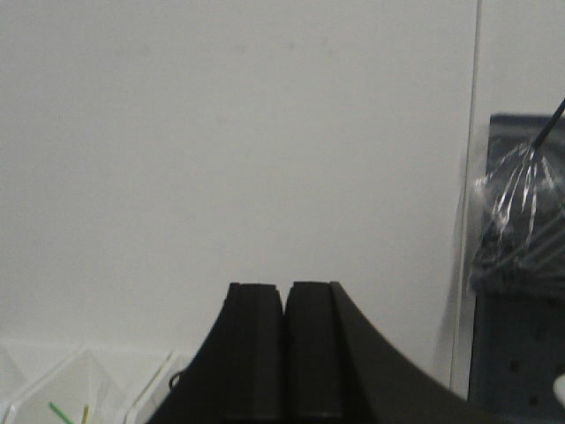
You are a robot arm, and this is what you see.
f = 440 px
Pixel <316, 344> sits nine centimetres from the camera.
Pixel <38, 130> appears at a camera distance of seventy-four centimetres.
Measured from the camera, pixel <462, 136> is sixty-nine centimetres away.
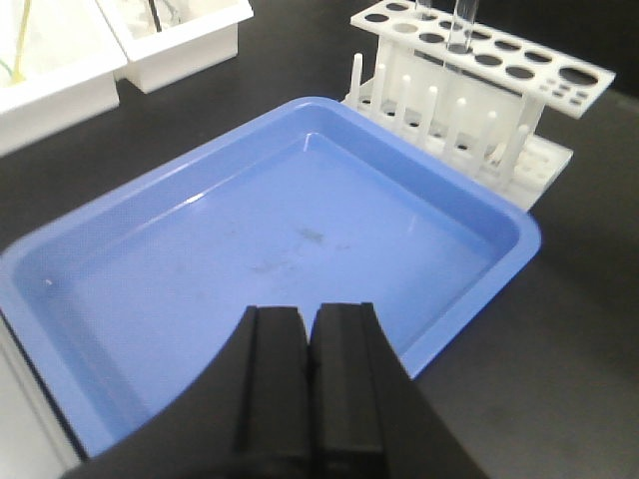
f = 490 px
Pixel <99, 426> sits twenty-seven centimetres from the camera.
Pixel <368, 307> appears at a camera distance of eleven centimetres.
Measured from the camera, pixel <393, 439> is seven centimetres away.
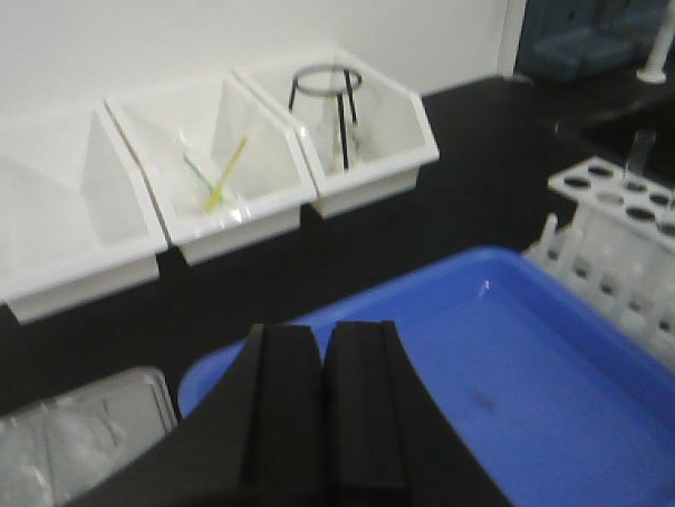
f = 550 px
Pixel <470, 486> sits seven centimetres from the camera.
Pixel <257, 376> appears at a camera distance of ten centimetres.
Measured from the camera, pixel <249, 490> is seven centimetres away.
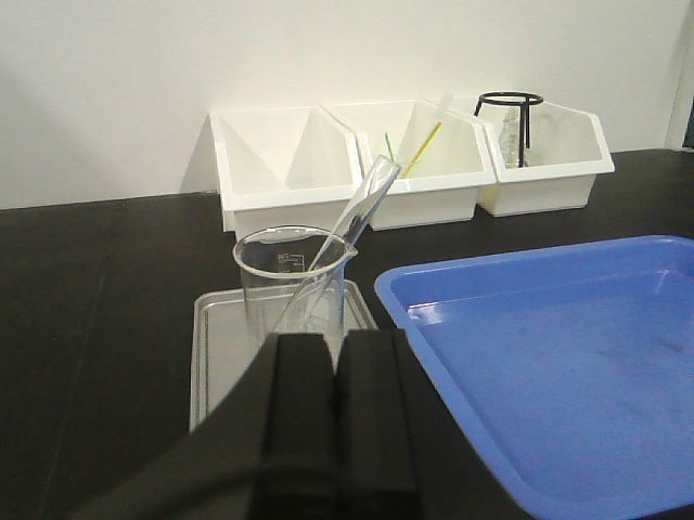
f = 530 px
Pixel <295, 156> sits seventy-seven centimetres from the camera.
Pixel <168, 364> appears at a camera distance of forty-one centimetres.
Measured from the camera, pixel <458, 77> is eighty centimetres away.
